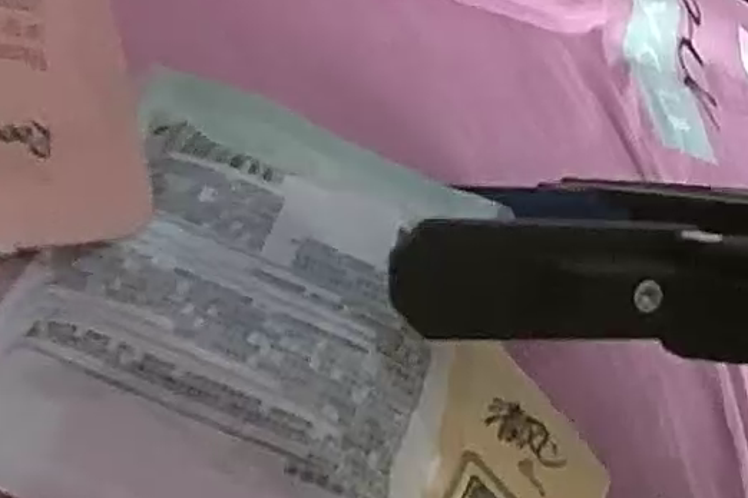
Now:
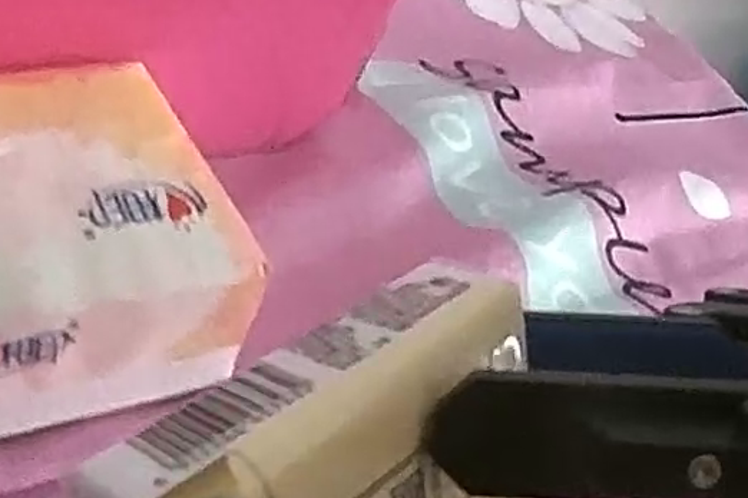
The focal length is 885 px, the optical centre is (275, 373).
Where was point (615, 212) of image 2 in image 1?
[693, 19]
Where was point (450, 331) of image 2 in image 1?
moved
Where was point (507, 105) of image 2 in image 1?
out of view
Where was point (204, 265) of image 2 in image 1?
out of view
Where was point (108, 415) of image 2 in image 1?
out of view
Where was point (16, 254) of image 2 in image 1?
out of view
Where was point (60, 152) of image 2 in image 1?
out of view
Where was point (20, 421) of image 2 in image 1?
out of view
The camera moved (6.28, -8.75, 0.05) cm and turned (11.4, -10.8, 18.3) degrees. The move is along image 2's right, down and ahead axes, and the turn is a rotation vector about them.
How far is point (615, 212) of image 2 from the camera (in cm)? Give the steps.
Match in image 1: (693, 19)
Lens distortion: too large to triangulate
Estimated depth ≈ 33.0 cm
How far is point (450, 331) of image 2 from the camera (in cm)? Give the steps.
Match in image 1: it moved, so can't triangulate
Estimated depth ≈ 13.2 cm
